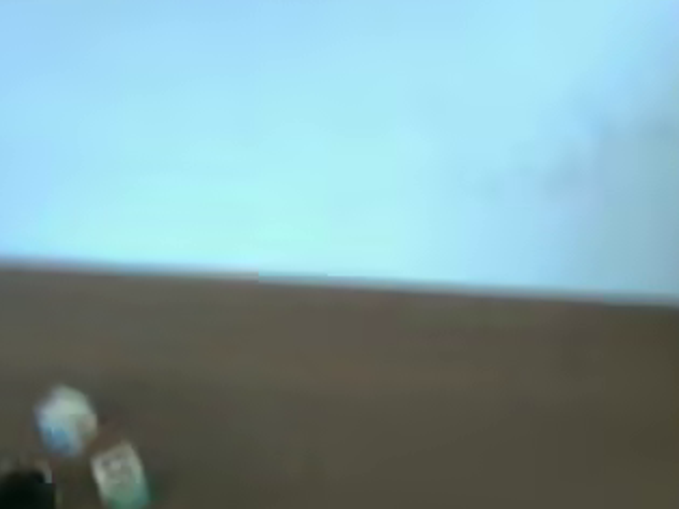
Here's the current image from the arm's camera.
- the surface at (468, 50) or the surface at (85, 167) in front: surface at (468, 50)
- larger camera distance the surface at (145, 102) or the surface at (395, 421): surface at (145, 102)
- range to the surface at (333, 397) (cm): 59
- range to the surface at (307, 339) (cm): 65
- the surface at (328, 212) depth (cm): 73
